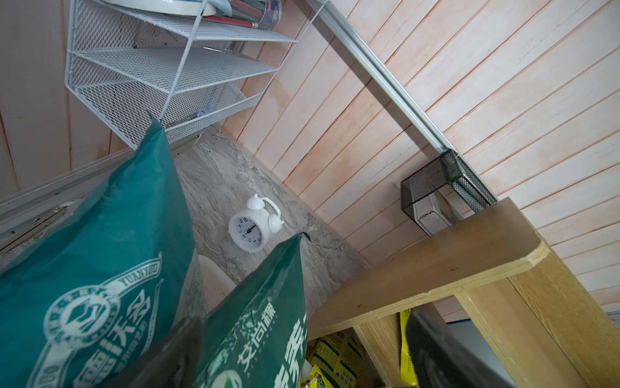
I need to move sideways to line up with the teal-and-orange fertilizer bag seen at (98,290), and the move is 9 centimeters to the left.
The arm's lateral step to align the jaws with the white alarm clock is 10 centimeters to the left.
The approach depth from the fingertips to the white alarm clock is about 30 centimeters.
